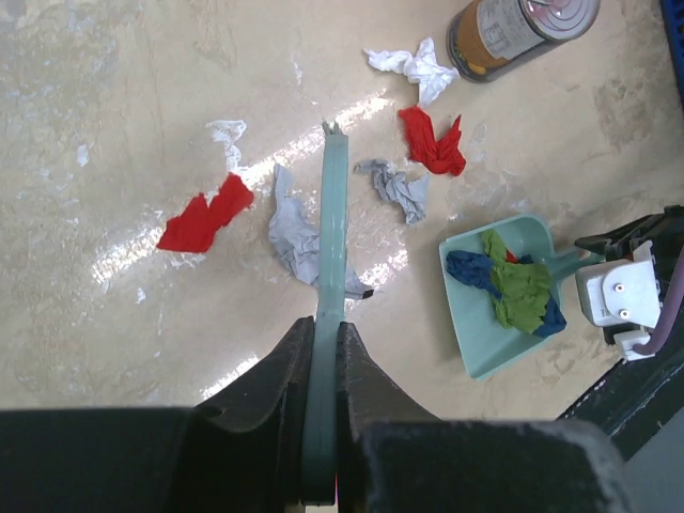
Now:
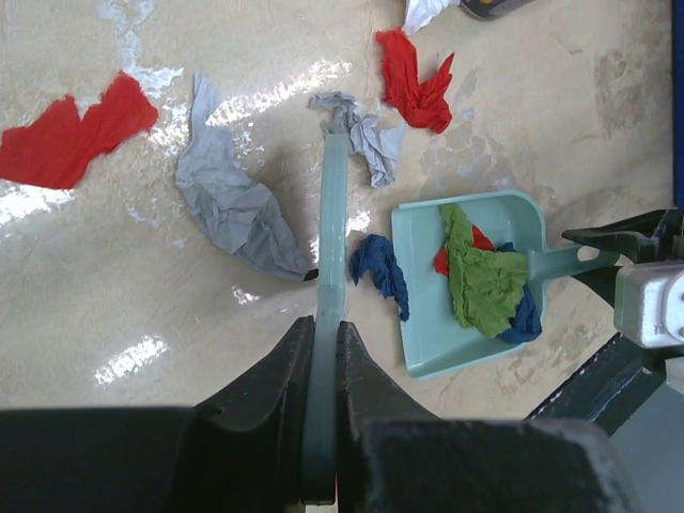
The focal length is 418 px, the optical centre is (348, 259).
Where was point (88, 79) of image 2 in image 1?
[210, 180]
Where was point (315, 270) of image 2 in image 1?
[371, 290]
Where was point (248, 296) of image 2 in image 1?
hidden
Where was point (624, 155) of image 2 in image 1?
[638, 164]
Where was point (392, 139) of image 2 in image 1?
[419, 187]
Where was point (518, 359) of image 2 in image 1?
[556, 352]
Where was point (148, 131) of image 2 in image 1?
[248, 207]
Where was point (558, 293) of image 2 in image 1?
hidden
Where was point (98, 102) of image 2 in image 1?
[217, 193]
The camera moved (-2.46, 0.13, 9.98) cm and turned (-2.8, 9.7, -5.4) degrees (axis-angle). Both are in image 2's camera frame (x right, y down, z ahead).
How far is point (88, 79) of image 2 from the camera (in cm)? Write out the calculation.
Match in image 1: (210, 180)
Lens distortion: small
Corrected for the turn = (210, 180) rotated by (2.8, -9.7, 5.4) degrees = (134, 135)
Parallax in y = 135 - 79 = 56 px
Pixels from centre = 135 - 259 = -124 px
Depth = (focal length × move down - pixels from centre × move ahead) / parallax = (418 × 0.13 - (-124) × 9.98) / 56 = (54.34 - (-1237.52)) / 56 = 1291.86 / 56 = 23.1 cm
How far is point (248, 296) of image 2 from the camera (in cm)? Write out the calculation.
Match in image 1: hidden, so can't triangulate
Estimated depth ≈ 28.4 cm
